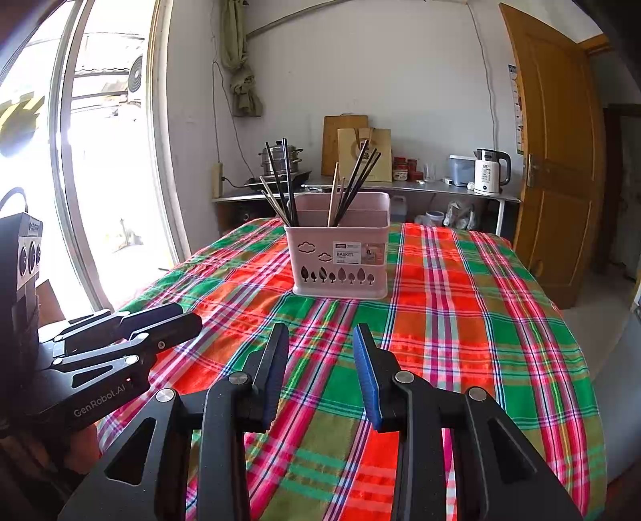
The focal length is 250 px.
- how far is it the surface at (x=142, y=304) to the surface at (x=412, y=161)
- About 161.6 cm, straight-line.
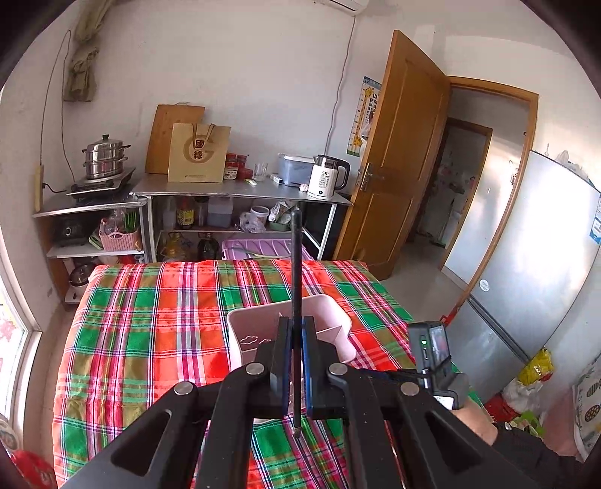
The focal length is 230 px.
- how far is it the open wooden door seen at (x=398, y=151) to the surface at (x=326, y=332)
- About 144.4 cm, straight-line.
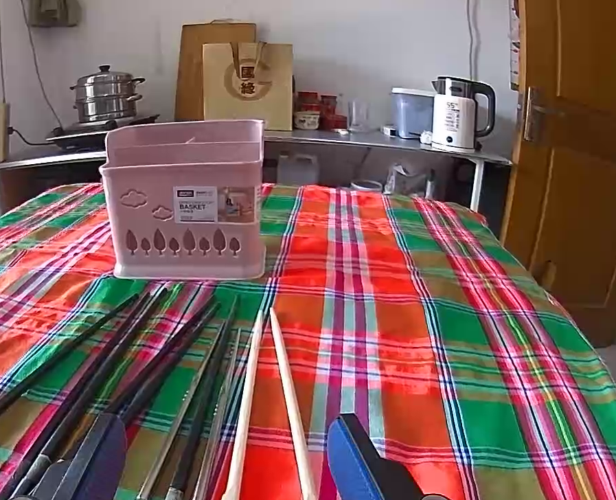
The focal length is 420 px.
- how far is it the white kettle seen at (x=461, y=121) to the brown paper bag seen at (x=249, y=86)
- About 71.4 cm, straight-line.
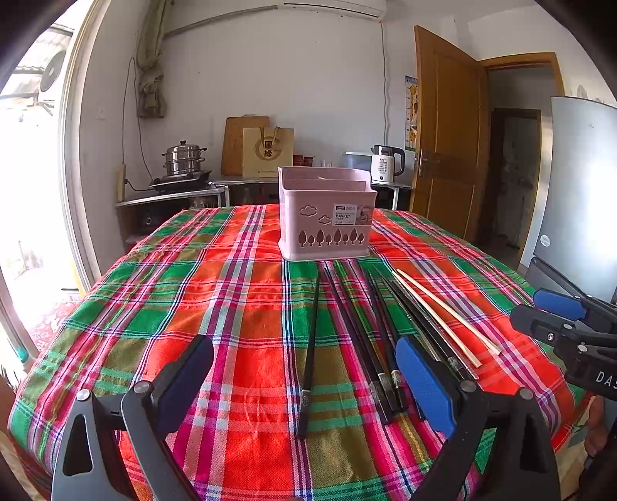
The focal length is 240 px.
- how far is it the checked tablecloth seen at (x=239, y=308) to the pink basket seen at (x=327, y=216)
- About 18.7 cm, straight-line.
